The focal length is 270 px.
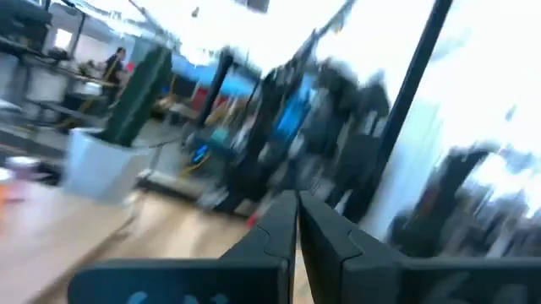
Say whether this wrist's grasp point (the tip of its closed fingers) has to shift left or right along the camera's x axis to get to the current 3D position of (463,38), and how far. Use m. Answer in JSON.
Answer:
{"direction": "right", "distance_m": 1.601}

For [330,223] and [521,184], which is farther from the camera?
[521,184]

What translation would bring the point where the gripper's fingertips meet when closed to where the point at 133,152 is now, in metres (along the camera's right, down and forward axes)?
(-0.325, -0.025, 0.505)

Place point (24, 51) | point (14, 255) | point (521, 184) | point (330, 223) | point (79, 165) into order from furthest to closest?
point (24, 51), point (521, 184), point (79, 165), point (14, 255), point (330, 223)

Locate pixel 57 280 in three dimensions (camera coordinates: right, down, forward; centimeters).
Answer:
(-24.9, 14.5, 31.3)

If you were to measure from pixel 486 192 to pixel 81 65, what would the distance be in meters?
4.143

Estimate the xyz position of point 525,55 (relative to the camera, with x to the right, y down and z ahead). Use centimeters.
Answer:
(201.7, -79.9, 216.9)

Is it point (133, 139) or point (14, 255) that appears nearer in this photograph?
point (14, 255)

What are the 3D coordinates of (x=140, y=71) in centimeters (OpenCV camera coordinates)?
(-31.8, -20.2, 65.6)

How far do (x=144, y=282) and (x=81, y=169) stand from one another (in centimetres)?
66.8

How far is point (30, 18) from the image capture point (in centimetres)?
292.2

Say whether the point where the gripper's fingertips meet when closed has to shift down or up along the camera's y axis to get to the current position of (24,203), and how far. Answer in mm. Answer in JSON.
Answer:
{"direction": "down", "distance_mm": 56}

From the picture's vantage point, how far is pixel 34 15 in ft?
9.631

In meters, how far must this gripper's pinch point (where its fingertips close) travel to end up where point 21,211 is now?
0.490

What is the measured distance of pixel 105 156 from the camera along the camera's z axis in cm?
58.5

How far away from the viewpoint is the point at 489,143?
7.324 feet

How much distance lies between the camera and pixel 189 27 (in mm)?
2744

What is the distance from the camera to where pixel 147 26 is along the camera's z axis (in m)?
2.864

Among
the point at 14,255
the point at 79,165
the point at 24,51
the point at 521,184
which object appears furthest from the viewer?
the point at 24,51

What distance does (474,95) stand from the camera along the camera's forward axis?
2.276 metres

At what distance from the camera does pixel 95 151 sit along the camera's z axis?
1.901 ft

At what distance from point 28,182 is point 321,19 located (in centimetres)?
246.2

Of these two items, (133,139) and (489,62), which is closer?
(133,139)

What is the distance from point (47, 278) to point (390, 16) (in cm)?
256.7

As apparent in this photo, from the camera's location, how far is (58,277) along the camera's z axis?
0.319 m

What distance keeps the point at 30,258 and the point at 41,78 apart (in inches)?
145.33
